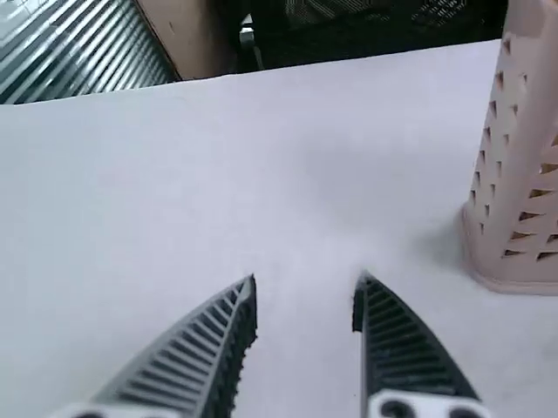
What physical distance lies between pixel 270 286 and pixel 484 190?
146 millimetres

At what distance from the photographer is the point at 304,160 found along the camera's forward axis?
35.1 centimetres

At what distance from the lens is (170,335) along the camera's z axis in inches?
3.91

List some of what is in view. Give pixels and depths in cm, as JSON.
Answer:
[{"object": "basket", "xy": [519, 174], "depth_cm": 19.0}]

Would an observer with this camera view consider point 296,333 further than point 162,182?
No

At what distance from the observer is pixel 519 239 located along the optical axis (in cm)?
21.5

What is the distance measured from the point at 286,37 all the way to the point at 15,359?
2.306 ft

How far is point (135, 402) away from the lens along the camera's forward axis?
0.08 m

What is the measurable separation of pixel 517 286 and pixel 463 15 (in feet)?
2.06

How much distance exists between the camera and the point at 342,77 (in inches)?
16.76

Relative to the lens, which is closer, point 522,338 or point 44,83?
point 522,338

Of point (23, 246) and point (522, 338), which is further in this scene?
point (23, 246)

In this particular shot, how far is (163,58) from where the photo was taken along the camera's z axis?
113.4 cm

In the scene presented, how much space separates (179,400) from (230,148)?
32.0cm

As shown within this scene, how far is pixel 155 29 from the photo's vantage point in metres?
1.05

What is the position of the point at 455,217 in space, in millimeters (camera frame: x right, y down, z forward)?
(123, 5, 276)

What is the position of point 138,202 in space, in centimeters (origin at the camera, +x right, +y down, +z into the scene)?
(-12.7, -0.6, 35.7)

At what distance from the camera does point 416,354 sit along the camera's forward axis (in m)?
0.09
